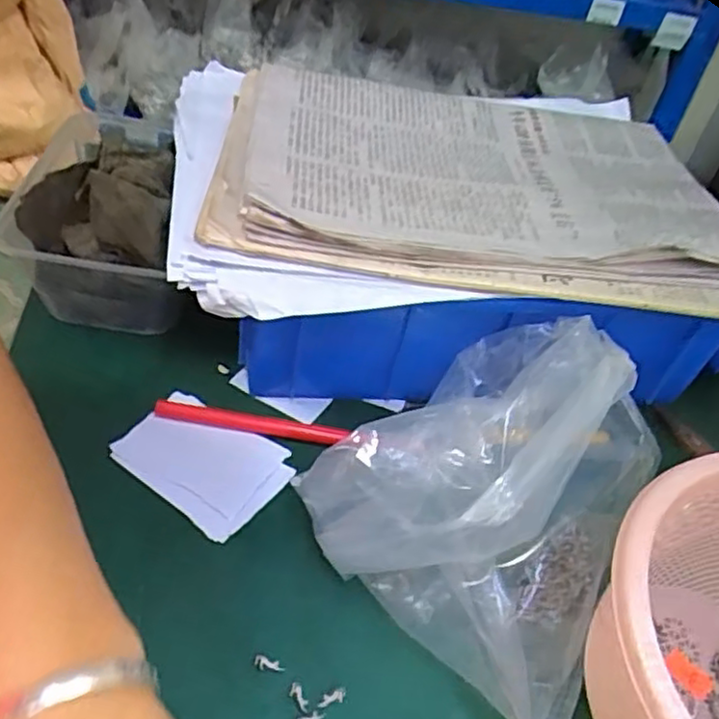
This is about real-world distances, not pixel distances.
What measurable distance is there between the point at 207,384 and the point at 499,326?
0.168 meters

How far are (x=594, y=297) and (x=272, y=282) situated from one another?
15.7 cm

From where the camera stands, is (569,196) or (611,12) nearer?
(569,196)

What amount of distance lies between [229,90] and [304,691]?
36.6cm

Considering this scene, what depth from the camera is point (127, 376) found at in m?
0.406

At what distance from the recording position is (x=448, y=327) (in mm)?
363

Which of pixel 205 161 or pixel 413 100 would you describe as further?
pixel 413 100

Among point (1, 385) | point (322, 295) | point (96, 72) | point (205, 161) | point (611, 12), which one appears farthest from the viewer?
point (96, 72)

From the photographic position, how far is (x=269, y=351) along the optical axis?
0.393 metres

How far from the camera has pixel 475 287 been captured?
34.0 centimetres

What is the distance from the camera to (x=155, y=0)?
204.1cm

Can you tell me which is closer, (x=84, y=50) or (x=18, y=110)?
(x=18, y=110)

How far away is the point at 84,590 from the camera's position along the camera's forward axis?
0.213 meters

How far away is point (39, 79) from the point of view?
1878 millimetres

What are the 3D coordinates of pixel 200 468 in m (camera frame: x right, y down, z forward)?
(-0.081, 0.056, 0.352)

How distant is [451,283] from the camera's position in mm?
340

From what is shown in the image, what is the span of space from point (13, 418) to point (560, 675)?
0.238 m

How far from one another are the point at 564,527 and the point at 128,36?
6.945 feet

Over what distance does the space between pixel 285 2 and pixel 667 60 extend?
1169mm

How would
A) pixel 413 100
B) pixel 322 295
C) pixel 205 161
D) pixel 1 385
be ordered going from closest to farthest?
pixel 1 385
pixel 322 295
pixel 205 161
pixel 413 100

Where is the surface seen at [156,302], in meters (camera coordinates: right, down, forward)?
(-0.115, -0.032, 0.398)

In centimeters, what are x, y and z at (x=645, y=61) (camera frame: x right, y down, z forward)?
(76.7, -79.9, 195.5)

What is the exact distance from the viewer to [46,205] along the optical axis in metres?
0.418
